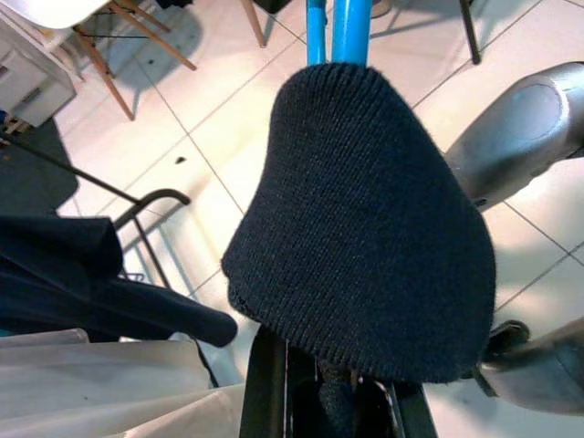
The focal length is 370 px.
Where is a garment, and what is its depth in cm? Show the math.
Location: (365, 228)
Endpoints: (332, 366), (416, 117)
Span in pixels = √((416 − 332)² + (366 − 117)²) = 263 px
Real span ≈ 4.9 cm
Depth = focal length × real span ÷ span in pixels = 370 × 4.9 ÷ 263 = 6.9 cm
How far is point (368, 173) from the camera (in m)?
0.064
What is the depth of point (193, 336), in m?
0.779
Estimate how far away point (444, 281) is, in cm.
7.8
